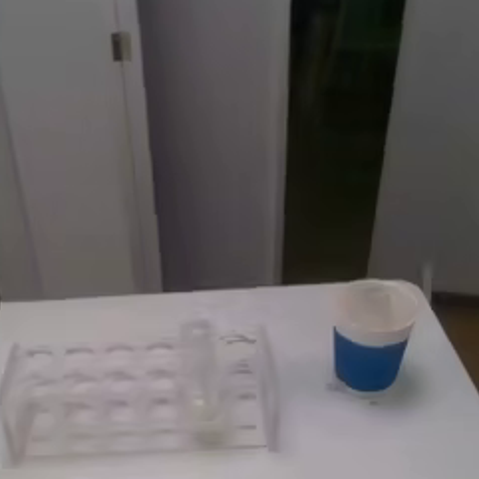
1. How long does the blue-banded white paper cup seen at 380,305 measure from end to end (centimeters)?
10.4 centimeters
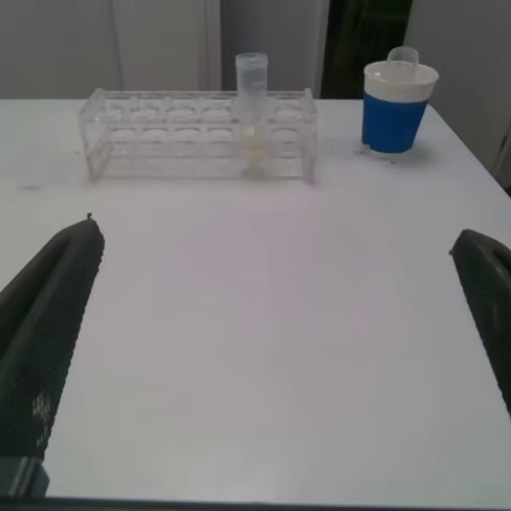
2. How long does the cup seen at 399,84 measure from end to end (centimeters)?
11.7 centimeters
